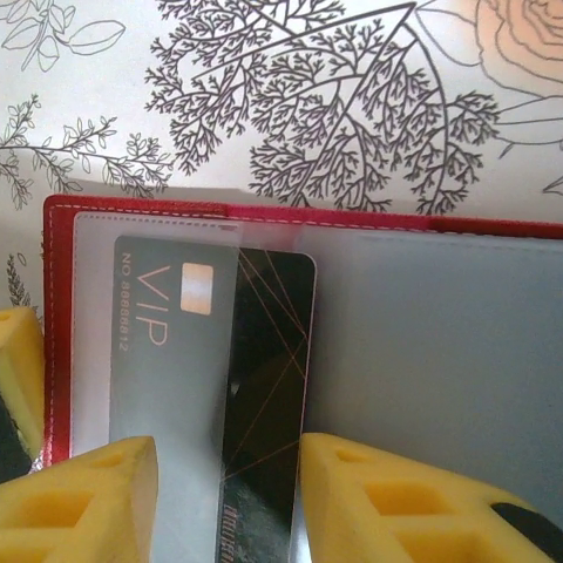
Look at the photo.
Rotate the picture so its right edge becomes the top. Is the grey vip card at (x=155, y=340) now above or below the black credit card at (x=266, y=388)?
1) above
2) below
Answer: 2
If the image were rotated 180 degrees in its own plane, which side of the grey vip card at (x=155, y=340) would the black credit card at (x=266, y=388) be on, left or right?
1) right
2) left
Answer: 2
